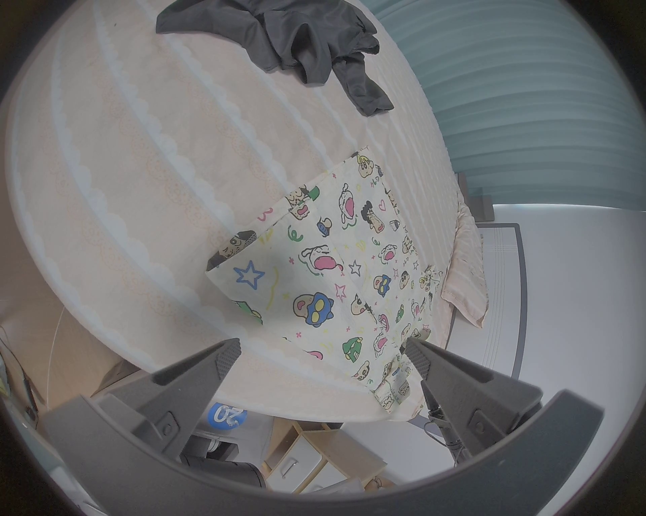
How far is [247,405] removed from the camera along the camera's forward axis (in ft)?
0.523

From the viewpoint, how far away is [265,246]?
150mm

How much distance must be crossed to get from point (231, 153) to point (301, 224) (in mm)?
104

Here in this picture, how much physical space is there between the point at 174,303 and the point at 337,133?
0.960 ft

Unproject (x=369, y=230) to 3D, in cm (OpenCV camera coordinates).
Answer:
(7.7, -4.6, 28.1)

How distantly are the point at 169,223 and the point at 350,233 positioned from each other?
215mm

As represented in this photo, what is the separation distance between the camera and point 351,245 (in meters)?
0.253

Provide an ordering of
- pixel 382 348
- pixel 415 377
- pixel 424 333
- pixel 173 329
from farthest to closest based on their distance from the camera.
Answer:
pixel 415 377
pixel 424 333
pixel 382 348
pixel 173 329

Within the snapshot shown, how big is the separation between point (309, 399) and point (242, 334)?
0.517 feet

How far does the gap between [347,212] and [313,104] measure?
17.0cm

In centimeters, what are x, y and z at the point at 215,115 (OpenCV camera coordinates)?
(-10.7, -14.4, 12.6)

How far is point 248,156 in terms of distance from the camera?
15.4 cm

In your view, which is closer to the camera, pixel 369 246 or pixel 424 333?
pixel 369 246

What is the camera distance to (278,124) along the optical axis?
0.171 metres

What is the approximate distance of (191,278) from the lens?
0.420 ft

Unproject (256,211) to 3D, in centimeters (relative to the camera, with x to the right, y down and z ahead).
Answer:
(-6.6, -4.7, 16.5)

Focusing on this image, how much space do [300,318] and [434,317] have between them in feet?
2.242

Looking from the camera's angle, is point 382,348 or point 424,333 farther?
point 424,333

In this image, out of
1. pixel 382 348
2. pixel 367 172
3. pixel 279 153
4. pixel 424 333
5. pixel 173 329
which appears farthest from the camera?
pixel 424 333

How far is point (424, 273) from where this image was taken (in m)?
0.452

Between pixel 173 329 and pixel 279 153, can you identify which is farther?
pixel 279 153

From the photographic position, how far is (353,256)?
0.259m

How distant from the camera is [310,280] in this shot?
19.0 centimetres
